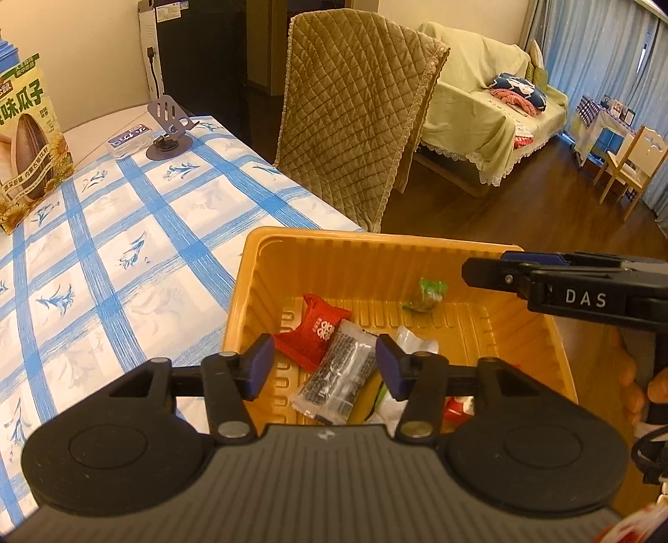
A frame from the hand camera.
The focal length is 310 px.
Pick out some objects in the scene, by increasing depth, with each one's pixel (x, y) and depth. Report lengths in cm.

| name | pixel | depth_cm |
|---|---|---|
| red snack packet | [457, 410] | 20.9 |
| white plastic wrapper | [388, 411] | 21.3 |
| clear plastic snack packet | [328, 396] | 21.9 |
| red snack packet | [306, 345] | 25.0 |
| clear plastic snack packet | [430, 293] | 28.1 |
| orange plastic basket | [371, 276] | 28.6 |
| brown quilted chair | [360, 85] | 66.7 |
| blue patterned pillow | [521, 86] | 186.3 |

